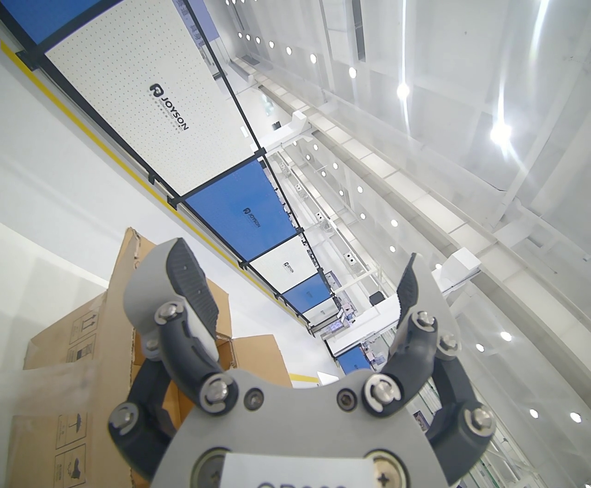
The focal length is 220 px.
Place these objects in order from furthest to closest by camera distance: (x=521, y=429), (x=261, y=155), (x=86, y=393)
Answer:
(x=521, y=429), (x=261, y=155), (x=86, y=393)

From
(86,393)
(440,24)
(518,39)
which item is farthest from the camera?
(440,24)

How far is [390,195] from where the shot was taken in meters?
6.759

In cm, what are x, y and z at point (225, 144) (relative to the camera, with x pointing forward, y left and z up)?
(214.8, 75.4, 98.2)

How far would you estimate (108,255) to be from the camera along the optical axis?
1.278 m

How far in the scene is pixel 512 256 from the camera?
4.476 m

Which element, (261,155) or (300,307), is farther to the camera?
(300,307)

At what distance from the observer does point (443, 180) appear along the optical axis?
17.981 feet

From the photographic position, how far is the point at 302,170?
346.35 inches

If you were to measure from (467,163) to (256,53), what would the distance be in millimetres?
9384

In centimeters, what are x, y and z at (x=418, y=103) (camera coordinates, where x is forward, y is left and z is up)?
(499.1, -272.5, 327.2)

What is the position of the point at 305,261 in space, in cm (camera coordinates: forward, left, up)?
(402.8, -8.7, -32.7)

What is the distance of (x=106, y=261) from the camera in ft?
4.072

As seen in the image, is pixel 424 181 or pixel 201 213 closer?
pixel 201 213

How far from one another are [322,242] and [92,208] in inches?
279.59

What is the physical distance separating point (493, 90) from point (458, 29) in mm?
1254

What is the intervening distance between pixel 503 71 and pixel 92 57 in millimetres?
5501

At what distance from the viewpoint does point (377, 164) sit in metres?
6.669

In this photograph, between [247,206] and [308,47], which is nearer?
[247,206]

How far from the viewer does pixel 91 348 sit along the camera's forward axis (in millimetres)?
231

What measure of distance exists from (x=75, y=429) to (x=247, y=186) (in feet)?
8.412

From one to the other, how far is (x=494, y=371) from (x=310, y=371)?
580.3 cm

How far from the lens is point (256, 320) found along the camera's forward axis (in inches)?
116.35
